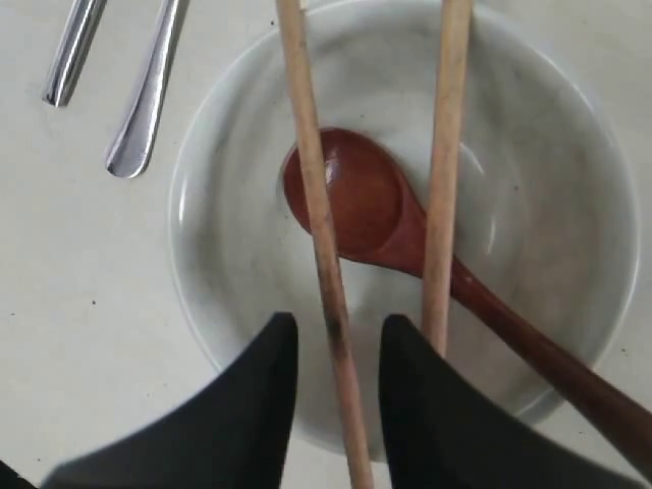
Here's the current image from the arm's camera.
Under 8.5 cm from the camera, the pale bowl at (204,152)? No
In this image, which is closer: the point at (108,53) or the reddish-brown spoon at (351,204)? reddish-brown spoon at (351,204)
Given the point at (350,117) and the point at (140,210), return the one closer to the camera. point at (350,117)
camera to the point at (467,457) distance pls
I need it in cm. 6.2
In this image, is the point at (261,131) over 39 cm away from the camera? No
